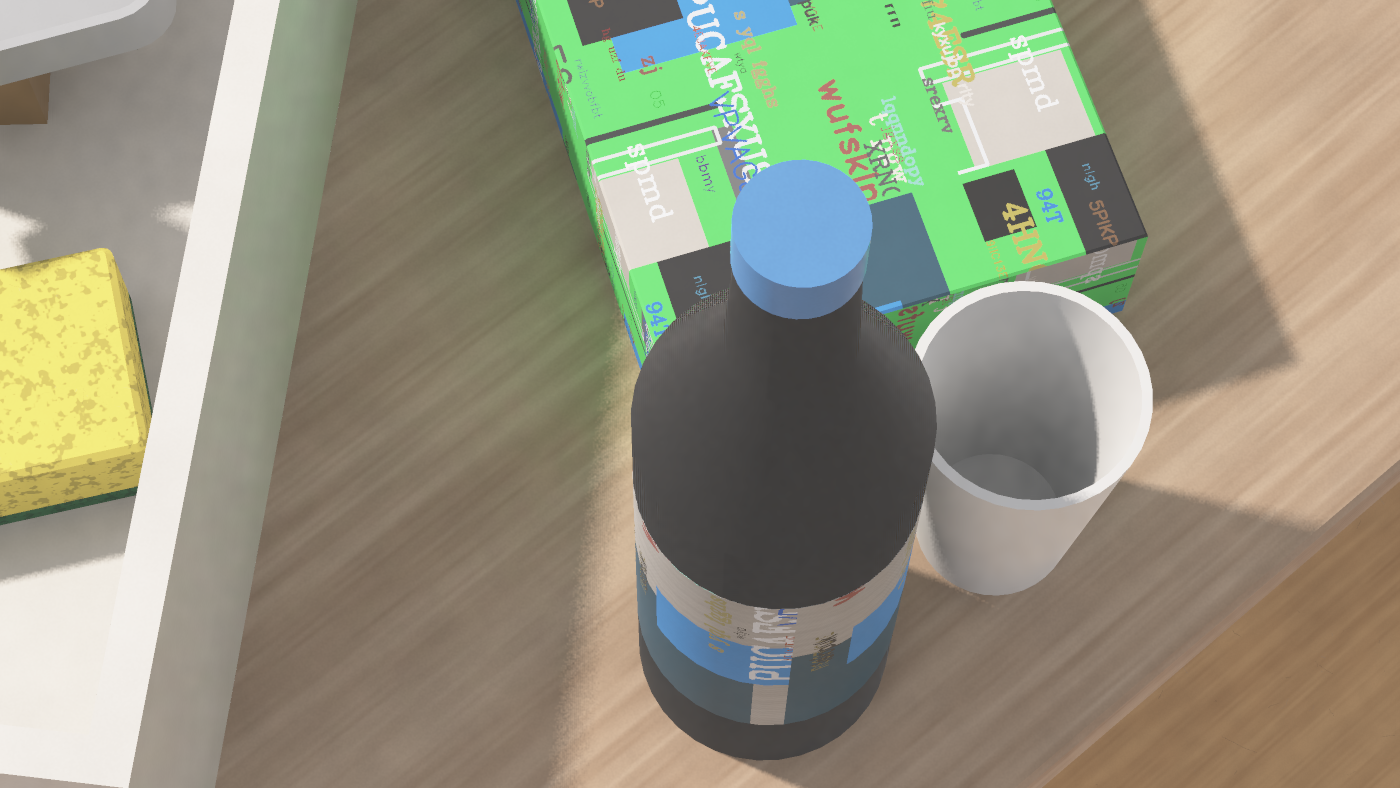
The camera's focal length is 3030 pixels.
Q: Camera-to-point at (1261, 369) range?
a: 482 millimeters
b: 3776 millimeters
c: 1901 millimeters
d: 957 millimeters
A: d
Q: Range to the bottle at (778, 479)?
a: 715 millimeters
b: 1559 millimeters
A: a
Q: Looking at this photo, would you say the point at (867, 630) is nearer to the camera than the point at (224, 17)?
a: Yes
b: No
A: a
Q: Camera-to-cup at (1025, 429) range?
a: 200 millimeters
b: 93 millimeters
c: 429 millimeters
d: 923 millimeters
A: d
